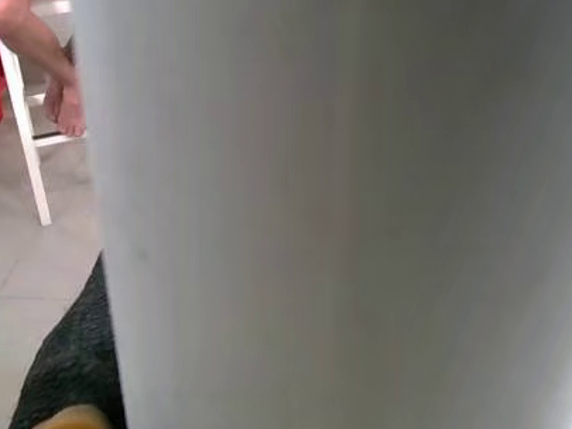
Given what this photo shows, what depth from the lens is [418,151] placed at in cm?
4.8

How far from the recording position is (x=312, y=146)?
0.157ft

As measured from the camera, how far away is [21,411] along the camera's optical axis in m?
0.063

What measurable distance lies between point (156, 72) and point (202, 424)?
0.038 metres

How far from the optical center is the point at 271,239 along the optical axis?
2.06 inches

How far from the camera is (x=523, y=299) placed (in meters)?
0.056

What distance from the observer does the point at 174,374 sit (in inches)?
2.45

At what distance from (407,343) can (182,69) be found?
33 millimetres

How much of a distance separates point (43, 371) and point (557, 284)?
0.184ft

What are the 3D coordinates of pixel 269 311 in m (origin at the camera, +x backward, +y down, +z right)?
(-0.056, 0.009, -0.002)

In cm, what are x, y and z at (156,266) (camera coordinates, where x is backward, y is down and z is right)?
(-5.8, 0.5, -1.3)

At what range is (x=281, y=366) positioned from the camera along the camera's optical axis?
5.9 cm

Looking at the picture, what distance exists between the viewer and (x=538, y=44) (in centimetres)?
4.6

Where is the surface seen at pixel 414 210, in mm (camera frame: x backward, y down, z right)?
(-50, 0, 11)

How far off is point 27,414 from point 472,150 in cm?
5.4

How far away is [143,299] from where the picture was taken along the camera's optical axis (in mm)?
61

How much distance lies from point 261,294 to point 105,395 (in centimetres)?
2.7

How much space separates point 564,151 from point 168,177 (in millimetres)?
34
